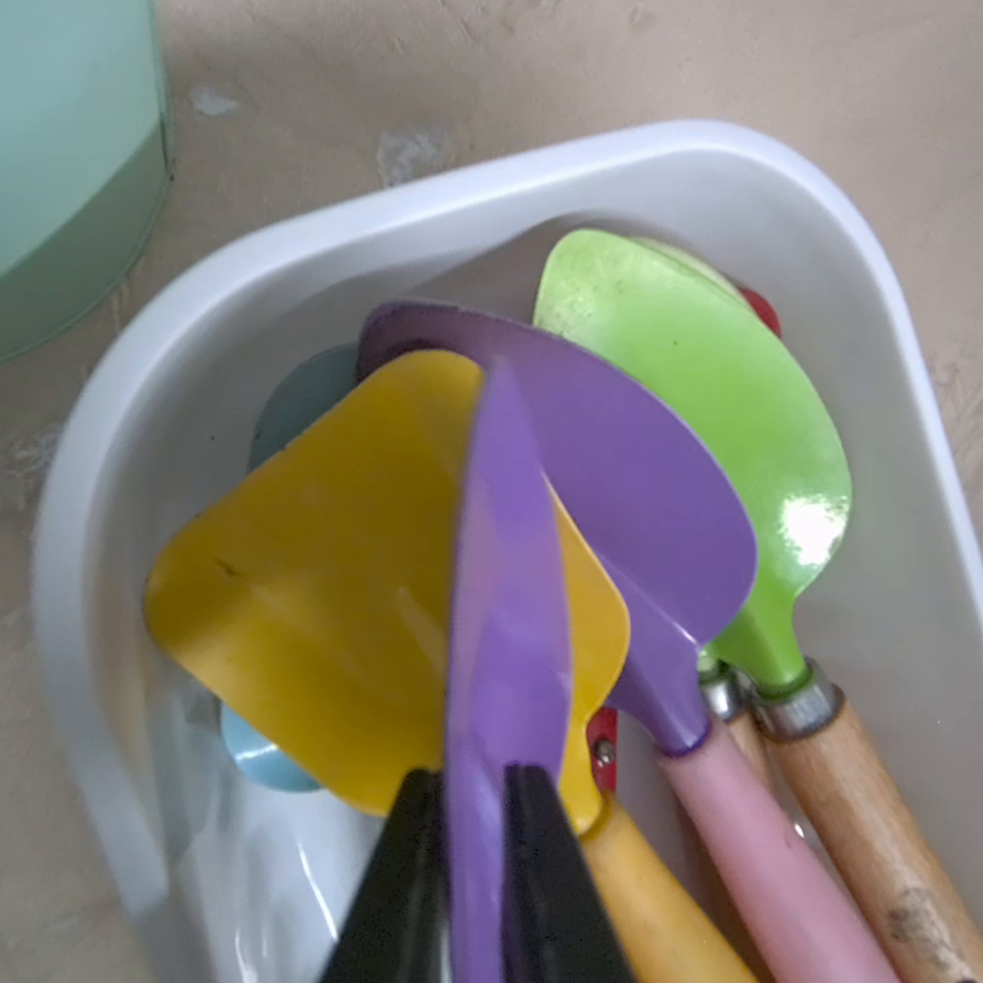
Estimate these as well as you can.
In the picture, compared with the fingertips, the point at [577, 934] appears lower.
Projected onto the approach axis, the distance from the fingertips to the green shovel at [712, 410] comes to 0.071 m.
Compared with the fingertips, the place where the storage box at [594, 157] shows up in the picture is higher.
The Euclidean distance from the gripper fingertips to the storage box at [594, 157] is 0.104 m.
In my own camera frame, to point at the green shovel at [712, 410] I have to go up.
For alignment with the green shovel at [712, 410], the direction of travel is right.
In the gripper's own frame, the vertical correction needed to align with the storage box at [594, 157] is 0.070 m up.
